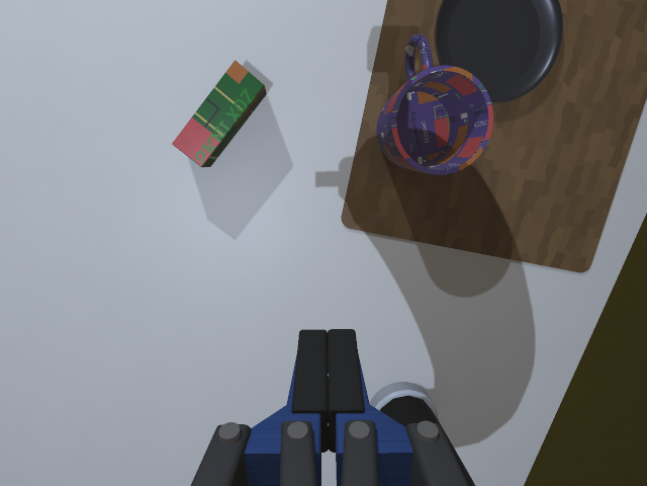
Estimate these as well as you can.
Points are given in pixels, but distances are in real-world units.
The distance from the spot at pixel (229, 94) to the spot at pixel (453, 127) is 24.7 cm.
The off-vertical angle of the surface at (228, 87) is 90°.
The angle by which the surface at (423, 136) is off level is 0°.
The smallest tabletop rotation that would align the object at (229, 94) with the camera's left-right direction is 51°.
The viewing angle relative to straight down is 12°.
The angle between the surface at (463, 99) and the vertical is 3°.
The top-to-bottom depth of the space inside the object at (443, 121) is 7.9 cm.
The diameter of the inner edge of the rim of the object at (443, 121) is 9.0 cm.
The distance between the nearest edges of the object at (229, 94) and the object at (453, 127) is 12.4 cm.
